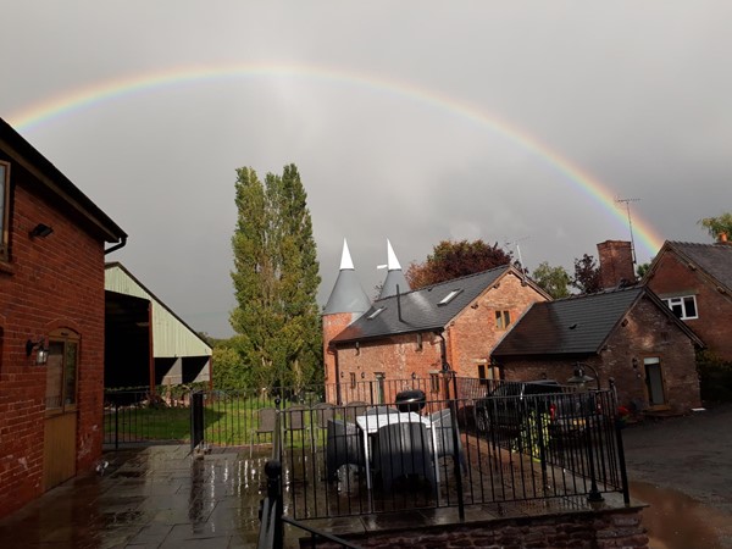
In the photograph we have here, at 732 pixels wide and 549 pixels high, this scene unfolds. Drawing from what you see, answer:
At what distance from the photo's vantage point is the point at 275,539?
132 inches

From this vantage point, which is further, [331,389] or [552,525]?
[331,389]

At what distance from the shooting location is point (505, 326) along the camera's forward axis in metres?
23.4

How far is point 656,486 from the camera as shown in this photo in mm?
10117

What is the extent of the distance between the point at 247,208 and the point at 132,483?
27.9m

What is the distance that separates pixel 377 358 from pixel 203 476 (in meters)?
18.4

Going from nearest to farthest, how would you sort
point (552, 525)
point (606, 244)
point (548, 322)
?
1. point (552, 525)
2. point (548, 322)
3. point (606, 244)

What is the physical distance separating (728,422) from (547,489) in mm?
13864

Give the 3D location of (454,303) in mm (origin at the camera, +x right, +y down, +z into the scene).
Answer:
(4064, 1317, 23719)

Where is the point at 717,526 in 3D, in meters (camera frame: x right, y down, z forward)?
(5.27, 3.77, 7.72)

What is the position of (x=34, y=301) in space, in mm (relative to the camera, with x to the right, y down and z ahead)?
(-4694, 389, 7316)

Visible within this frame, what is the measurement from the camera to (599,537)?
594 cm

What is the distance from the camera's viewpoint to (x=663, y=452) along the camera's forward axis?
13.4 meters

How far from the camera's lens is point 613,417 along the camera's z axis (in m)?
6.31

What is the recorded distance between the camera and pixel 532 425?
11.0 m

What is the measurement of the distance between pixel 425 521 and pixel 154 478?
502cm

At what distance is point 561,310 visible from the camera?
71.3 feet

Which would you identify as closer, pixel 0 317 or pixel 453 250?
pixel 0 317

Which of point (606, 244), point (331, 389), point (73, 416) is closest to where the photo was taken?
point (73, 416)

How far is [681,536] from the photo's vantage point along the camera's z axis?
7465 millimetres

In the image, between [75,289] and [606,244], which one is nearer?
[75,289]

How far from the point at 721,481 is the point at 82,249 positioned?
42.8 feet

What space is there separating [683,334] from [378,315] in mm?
15596
